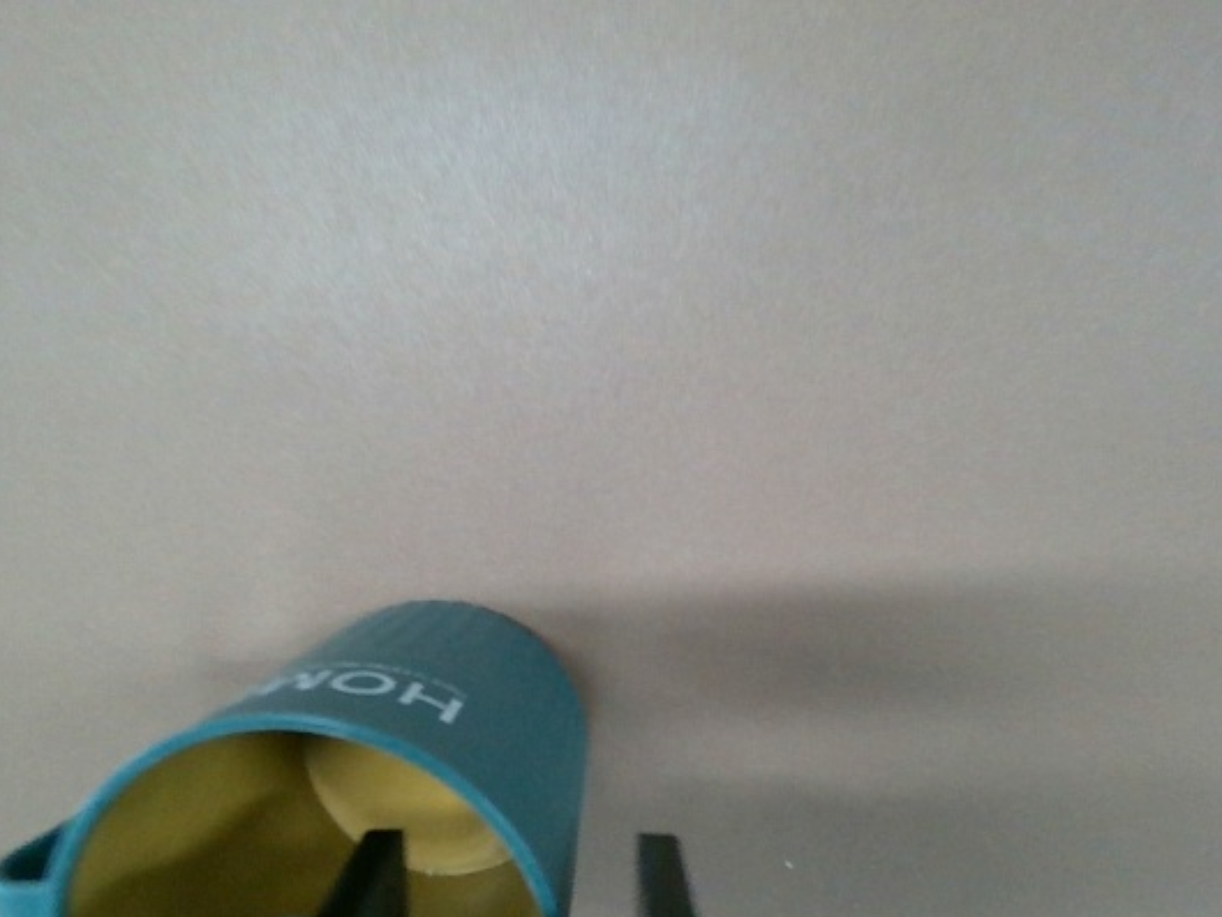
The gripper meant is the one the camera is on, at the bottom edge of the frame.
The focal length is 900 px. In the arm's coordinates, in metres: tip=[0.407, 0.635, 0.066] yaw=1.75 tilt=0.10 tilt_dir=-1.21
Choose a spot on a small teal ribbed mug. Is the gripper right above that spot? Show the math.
Small teal ribbed mug: at (430, 721)
Spot straight below the gripper: (563, 754)
Offset right in the picture ≈ -0.013 m
Offset up in the picture ≈ 0.034 m
Picture right, in the arm's axes = (cos(yaw), sin(yaw)) = (cos(1.75), sin(1.75)) = (-0.178, 0.984)
Picture up, in the arm's axes = (-sin(yaw), cos(yaw)) = (-0.984, -0.178)
Move = offset right × picture right + offset up × picture up = -0.013 × (-0.178, 0.984) + 0.034 × (-0.984, -0.178) = (-0.031, -0.019) m
New position = tip + move = (0.407, 0.635) + (-0.031, -0.019) = (0.376, 0.616) m
Length of the move = √((-0.031)² + (-0.019)²) = 0.036 m
Lined up (within 0.02 m)? 0.036 ≥ 0.02, so no
